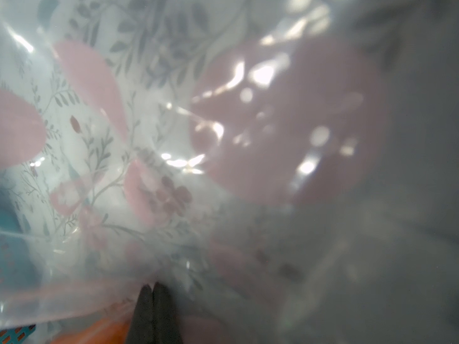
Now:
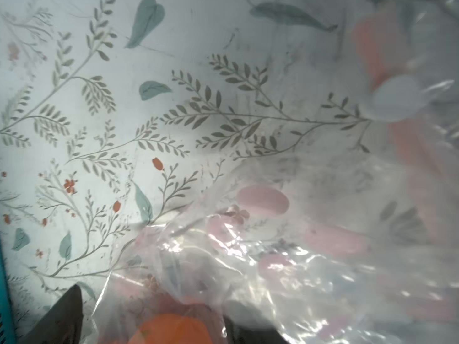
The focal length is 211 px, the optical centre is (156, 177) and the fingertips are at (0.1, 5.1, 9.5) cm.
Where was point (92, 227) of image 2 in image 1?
[54, 215]
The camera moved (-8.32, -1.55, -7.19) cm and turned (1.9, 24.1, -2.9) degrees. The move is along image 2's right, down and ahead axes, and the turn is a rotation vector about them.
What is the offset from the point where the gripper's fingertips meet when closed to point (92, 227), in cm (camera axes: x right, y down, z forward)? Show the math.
Same point in image 1: (54, 215)
Lens distortion: small
With the camera's turn undone = (54, 215) rotated by (-1.9, -24.1, 2.9) degrees = (-100, 229)
Disparity in x = -100 − 92 = -192 px
Pixels from centre = -100 − 156 = -256 px
Depth = (focal length × move right − pixels from centre × move ahead) / disparity = (211 × (-8.32) − (-256) × (-7.19)) / (-192) = (-1755.52 − 1840.64) / (-192) = -3596.16 / (-192) = 18.7 cm
Right of the camera ≈ -5.6 cm
Down from the camera ≈ 4.1 cm
Offset = (right, down, depth) − fingertips = (-5.6, 4.1, 18.7) − (0.1, 5.1, 9.5) = (-5.7, -1.0, 9.2) cm
Between the fingers? no
